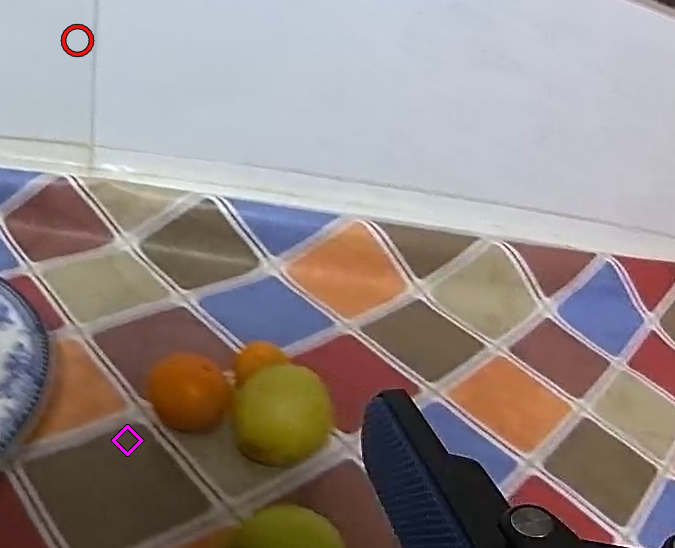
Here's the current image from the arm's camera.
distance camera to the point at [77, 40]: 38 centimeters
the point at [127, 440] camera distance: 29 centimeters
